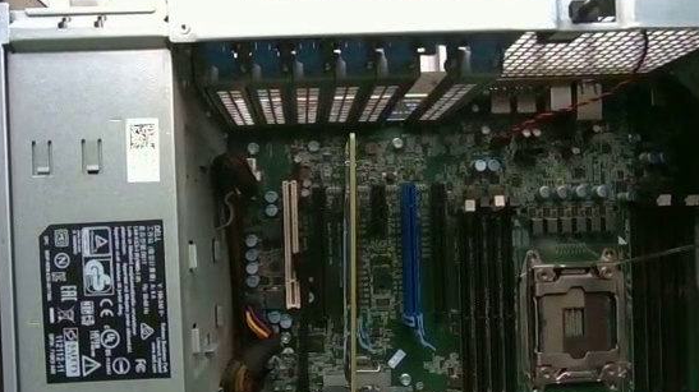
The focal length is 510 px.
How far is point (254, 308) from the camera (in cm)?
32.6
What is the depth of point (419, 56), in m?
0.243
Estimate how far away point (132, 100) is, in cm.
20.2
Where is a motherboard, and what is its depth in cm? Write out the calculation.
Pixel: (501, 324)
Endpoints: (256, 315), (683, 304)
Size in the image = √((683 − 256)² + (315 − 304)²) = 427 px
True size ≈ 30.1 cm
Depth = focal length × true size / size in the image = 510 × 30.1 / 427 = 36.0 cm
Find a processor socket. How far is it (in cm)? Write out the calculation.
Pixel: (571, 303)
Endpoints: (570, 265), (576, 382)
Size in the image = √((576 − 570)² + (382 − 265)²) = 117 px
True size ≈ 8.3 cm
Depth = focal length × true size / size in the image = 510 × 8.3 / 117 = 36.2 cm
